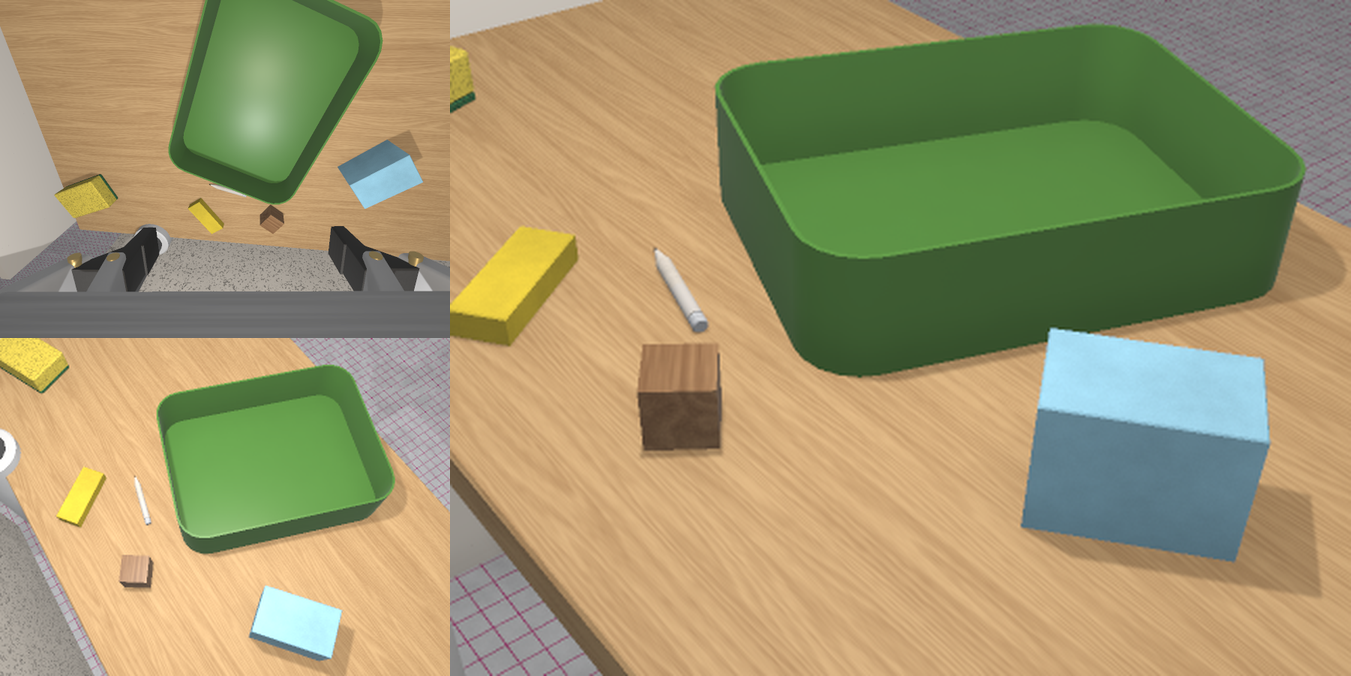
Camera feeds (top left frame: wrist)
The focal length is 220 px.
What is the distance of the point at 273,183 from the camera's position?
0.47 m

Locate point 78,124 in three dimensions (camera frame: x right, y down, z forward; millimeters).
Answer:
(-301, -92, 485)

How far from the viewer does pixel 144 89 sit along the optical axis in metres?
0.43

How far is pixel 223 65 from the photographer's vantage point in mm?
385

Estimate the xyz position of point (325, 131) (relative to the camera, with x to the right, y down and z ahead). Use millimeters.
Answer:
(165, -62, 355)

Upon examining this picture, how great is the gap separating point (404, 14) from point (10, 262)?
0.86 m

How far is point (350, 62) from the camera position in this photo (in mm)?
351

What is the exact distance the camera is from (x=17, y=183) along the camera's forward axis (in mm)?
513

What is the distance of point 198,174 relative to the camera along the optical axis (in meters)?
0.41

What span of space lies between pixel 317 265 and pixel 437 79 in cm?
56.5

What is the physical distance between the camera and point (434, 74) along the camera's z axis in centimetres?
34.0

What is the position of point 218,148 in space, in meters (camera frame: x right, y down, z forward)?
(-0.012, -0.040, 0.456)

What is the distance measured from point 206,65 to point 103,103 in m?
0.22

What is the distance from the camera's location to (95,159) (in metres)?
0.52

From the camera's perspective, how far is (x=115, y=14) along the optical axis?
381 mm
